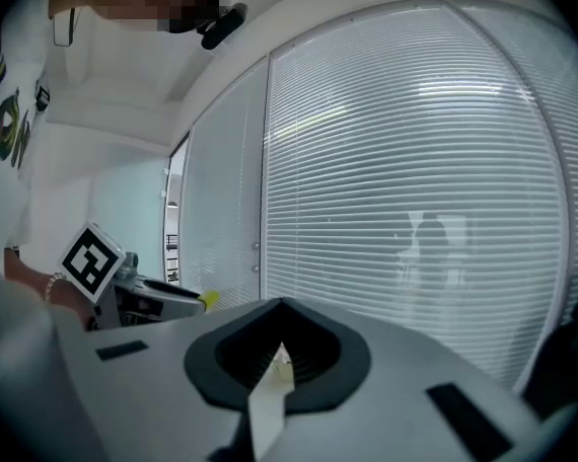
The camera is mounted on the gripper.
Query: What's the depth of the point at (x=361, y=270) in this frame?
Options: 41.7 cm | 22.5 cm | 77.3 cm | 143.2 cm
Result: 41.7 cm
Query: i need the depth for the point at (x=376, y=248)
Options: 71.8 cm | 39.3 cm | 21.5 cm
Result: 39.3 cm
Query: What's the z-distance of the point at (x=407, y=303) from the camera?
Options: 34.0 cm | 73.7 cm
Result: 34.0 cm
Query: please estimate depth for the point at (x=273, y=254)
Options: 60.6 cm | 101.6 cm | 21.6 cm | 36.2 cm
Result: 60.6 cm
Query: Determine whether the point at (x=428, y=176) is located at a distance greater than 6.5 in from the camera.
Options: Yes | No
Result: Yes
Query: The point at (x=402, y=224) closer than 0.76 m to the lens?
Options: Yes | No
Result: Yes
